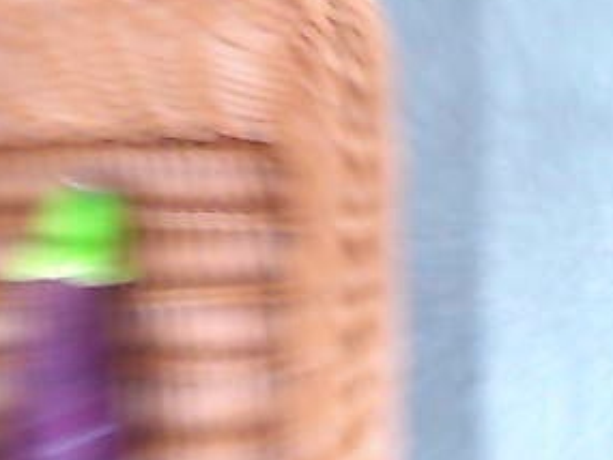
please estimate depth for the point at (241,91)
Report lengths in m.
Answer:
approximately 0.268 metres
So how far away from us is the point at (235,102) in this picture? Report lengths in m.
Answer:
approximately 0.272 metres
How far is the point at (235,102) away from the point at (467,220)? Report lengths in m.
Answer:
approximately 0.073 metres
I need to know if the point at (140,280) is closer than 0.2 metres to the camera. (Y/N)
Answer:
N
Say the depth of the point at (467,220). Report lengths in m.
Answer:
approximately 0.278 metres
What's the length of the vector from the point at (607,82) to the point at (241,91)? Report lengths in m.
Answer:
approximately 0.100 metres
